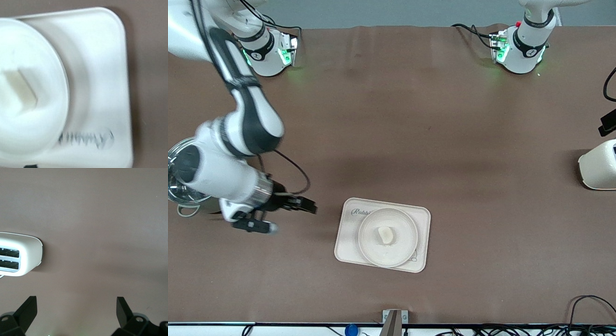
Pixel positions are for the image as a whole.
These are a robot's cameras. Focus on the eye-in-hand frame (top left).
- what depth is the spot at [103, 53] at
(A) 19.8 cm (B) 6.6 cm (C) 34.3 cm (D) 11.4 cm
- (C) 34.3 cm
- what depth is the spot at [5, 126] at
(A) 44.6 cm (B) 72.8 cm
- (A) 44.6 cm
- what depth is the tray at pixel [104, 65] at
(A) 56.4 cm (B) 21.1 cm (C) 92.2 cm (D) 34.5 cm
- (D) 34.5 cm
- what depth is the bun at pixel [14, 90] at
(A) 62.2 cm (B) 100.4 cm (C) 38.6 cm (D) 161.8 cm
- (C) 38.6 cm
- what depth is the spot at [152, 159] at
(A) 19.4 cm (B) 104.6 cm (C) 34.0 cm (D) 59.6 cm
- (C) 34.0 cm
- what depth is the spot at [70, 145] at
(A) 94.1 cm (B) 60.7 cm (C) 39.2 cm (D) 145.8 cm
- (C) 39.2 cm
